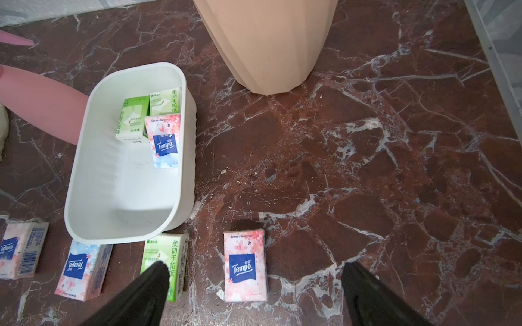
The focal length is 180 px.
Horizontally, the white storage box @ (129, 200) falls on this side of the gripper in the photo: left
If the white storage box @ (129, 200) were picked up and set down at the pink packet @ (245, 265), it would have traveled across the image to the right.
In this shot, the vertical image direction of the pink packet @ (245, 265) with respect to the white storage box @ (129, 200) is down.
